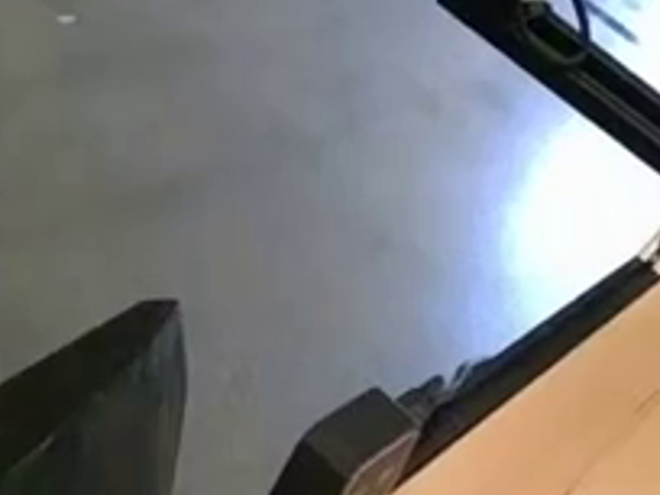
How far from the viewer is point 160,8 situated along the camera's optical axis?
2295 mm

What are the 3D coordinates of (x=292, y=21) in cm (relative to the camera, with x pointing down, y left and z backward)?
(-54.1, 8.5, -247.3)

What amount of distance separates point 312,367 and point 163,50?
833mm

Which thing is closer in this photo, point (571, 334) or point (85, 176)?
point (571, 334)

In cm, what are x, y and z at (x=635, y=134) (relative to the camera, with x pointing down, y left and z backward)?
(-8.4, -22.6, -75.7)

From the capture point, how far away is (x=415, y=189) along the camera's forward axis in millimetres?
2144

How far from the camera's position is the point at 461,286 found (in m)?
1.965

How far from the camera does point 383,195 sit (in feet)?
6.845

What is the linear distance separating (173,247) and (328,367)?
1.070ft

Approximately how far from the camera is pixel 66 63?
2.017 meters

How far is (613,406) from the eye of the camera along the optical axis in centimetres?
54.5

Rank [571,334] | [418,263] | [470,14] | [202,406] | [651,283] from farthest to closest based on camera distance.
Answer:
1. [418,263]
2. [202,406]
3. [470,14]
4. [651,283]
5. [571,334]

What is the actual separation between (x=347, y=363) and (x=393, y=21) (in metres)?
1.230

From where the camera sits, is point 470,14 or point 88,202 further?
point 88,202

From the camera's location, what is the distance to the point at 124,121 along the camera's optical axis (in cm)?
194.8

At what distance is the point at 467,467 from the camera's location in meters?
0.479

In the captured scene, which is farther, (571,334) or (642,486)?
(571,334)

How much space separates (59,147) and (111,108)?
0.570 feet

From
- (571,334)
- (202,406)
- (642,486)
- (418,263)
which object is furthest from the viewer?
(418,263)

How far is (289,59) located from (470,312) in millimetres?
766

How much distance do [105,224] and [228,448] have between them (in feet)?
1.480

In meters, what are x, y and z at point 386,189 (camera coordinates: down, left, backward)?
(-0.120, -0.117, -2.110)

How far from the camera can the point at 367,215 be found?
201.9cm
